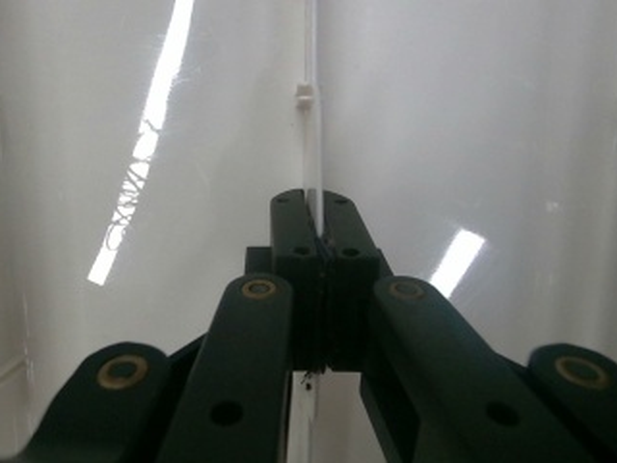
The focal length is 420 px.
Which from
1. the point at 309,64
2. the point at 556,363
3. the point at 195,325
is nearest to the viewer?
the point at 556,363

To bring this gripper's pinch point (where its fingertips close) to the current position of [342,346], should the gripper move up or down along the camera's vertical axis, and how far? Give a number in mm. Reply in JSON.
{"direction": "down", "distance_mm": 22}

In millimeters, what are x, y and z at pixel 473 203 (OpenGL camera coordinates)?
(64, 11, -169)

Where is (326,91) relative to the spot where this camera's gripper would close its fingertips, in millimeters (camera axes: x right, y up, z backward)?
(4, 56, -50)

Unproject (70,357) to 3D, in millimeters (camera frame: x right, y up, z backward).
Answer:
(-106, -56, -179)

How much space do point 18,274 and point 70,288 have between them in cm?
2.3

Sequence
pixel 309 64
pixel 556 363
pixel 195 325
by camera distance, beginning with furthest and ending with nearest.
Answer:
1. pixel 195 325
2. pixel 309 64
3. pixel 556 363

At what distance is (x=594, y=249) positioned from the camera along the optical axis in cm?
17.5

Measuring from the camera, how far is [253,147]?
0.543 feet

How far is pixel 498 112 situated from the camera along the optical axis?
16.3 centimetres

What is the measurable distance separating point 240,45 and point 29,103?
3.52 inches

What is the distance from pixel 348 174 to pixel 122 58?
10.1 cm

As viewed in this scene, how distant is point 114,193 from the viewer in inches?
6.63

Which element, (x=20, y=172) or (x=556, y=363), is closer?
(x=556, y=363)

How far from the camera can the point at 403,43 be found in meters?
0.158

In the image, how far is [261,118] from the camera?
0.164m

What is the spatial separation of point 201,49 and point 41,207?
0.094 meters

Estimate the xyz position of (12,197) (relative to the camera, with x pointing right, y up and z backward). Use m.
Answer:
(-0.125, 0.014, -0.168)

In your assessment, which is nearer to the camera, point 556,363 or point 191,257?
point 556,363

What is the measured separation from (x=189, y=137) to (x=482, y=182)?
0.117 metres

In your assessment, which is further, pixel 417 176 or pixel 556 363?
pixel 417 176

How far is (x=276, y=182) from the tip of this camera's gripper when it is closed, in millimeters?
62

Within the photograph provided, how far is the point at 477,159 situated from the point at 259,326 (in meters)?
0.130

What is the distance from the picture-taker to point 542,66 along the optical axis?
0.160 m

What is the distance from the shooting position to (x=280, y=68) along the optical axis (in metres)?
0.161

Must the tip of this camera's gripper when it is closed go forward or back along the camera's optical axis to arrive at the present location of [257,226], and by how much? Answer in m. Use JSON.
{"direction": "forward", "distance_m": 0.058}

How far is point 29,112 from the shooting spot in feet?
0.537
